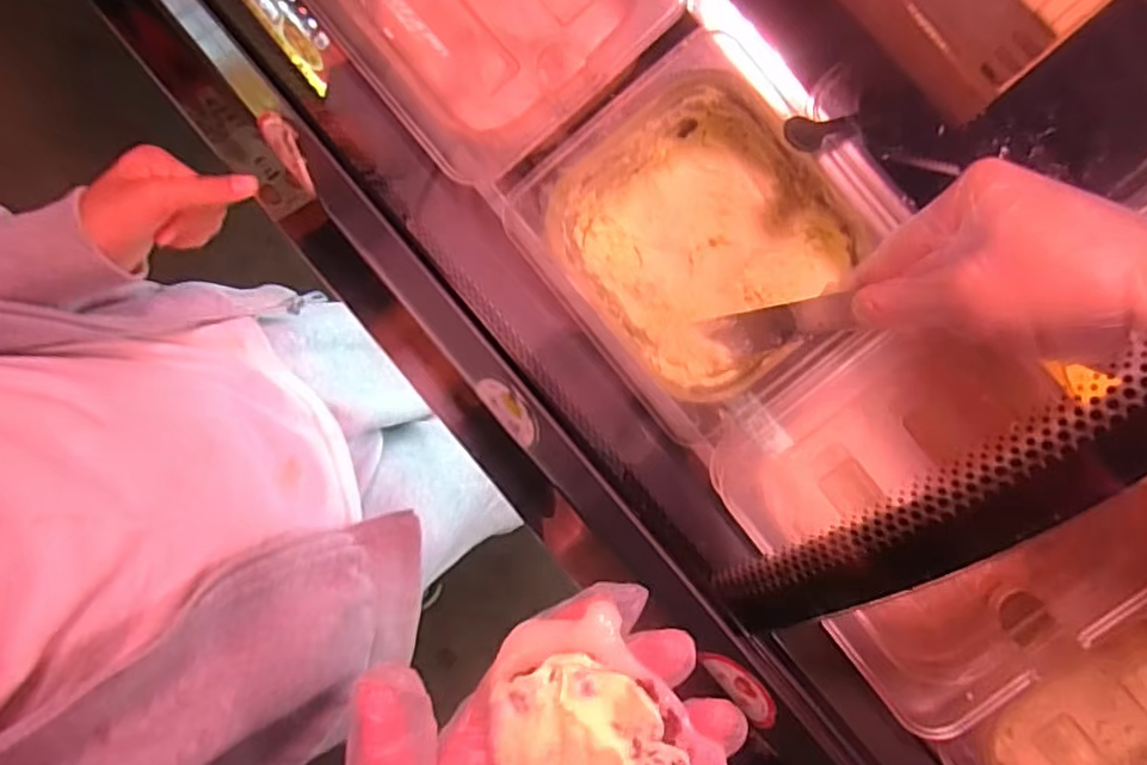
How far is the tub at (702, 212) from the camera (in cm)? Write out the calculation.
Edges: (566, 137), (785, 386)
Physical size: about 18.7 cm
Size in the image = sqrt((785 - 566)^2 + (386 - 137)^2) = 332 px
Focal length: about 720 px
Distance from the camera = focal length * physical size / size in the image = 720 * 18.7 / 332 = 40.6 cm
